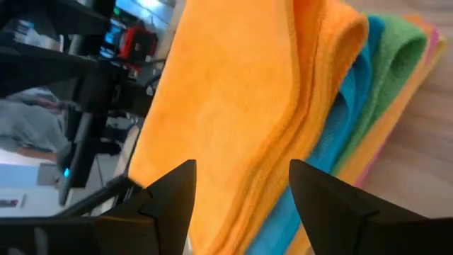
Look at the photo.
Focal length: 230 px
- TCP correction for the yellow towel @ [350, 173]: right 6.5 cm, then down 1.8 cm
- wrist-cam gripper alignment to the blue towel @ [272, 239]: right 2.0 cm, then down 6.2 cm
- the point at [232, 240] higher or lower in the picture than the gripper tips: lower
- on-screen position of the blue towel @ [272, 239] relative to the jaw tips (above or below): below
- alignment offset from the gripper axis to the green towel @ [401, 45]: right 7.1 cm, then up 5.5 cm
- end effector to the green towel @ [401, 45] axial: 1.5 cm
